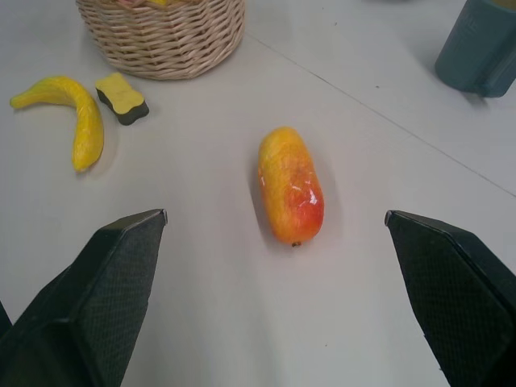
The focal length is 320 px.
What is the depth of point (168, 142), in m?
0.335
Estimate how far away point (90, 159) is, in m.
0.301
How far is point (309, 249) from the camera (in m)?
0.269
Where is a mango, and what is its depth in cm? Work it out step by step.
Location: (290, 185)
Edge pixels: (261, 194), (317, 177)
Size in pixels = √((317 − 261)² + (194 − 177)²) = 59 px
True size ≈ 5.0 cm
Distance from the camera = focal length × true size / size in pixels = 320 × 5.0 / 59 = 27.1 cm
